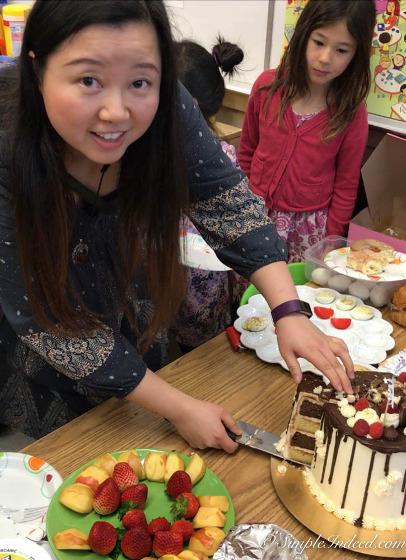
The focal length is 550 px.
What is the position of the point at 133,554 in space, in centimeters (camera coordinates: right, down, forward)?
(-10, 41, 82)

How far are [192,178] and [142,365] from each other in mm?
423

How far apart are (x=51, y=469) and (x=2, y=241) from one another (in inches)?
16.5

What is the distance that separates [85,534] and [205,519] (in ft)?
0.62

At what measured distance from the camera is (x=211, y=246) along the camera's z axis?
130 cm

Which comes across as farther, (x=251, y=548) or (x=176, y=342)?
(x=176, y=342)

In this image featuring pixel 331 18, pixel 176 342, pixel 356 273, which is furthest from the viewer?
pixel 176 342

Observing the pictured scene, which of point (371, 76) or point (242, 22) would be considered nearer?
point (371, 76)

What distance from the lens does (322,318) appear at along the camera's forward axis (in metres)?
1.48

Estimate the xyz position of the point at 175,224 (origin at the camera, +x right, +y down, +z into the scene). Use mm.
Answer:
(-55, -108, 1080)

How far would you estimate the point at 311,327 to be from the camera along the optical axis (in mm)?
1137

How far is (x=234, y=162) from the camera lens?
195 cm

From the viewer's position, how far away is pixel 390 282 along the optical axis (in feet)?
5.14

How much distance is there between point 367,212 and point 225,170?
101cm

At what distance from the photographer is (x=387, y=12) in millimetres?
2139

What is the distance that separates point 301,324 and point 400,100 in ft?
4.94

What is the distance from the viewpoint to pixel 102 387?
103 centimetres

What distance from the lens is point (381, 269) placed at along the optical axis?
1.63 meters

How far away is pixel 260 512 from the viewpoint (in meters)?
0.95

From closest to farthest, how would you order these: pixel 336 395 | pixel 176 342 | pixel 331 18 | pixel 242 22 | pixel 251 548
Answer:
pixel 251 548 → pixel 336 395 → pixel 331 18 → pixel 176 342 → pixel 242 22

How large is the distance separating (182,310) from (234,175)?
2.62ft

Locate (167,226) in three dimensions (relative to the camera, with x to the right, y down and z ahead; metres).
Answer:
(-0.07, -0.11, 1.08)

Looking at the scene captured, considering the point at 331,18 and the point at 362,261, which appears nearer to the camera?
the point at 362,261
